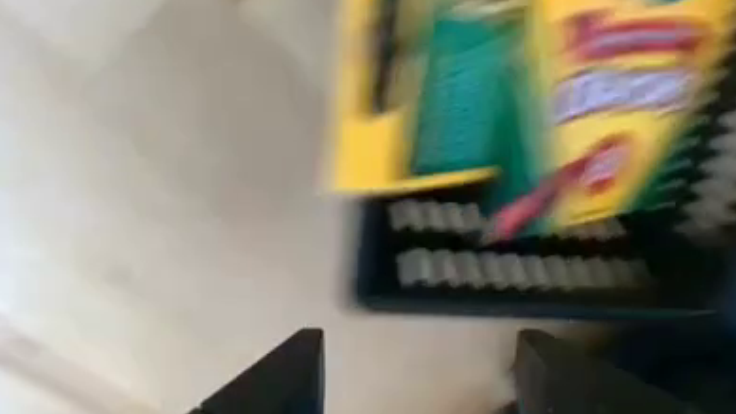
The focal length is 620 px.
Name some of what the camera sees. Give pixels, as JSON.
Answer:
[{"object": "black mesh tray", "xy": [526, 271]}]

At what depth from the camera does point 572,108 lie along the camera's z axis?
0.512 ft

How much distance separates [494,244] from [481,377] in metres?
0.10

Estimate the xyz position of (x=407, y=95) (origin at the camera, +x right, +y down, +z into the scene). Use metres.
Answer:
(0.009, -0.025, 0.140)

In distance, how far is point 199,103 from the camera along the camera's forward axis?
0.621 ft

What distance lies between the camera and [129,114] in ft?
0.62

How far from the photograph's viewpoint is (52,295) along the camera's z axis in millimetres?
214

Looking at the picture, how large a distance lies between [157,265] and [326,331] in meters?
0.07

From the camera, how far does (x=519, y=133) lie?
154mm

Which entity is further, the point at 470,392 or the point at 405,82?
the point at 470,392

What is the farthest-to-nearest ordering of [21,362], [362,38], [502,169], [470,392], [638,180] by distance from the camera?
1. [470,392]
2. [21,362]
3. [638,180]
4. [502,169]
5. [362,38]

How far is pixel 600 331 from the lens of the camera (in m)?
0.24

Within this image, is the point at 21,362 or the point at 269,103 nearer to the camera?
the point at 269,103

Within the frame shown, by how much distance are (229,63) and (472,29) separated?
0.255ft

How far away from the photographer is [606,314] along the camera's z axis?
0.604ft

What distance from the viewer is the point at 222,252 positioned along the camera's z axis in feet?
0.70

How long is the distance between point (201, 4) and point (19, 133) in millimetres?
69

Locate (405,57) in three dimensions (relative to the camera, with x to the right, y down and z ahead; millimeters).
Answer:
(8, -32, 136)
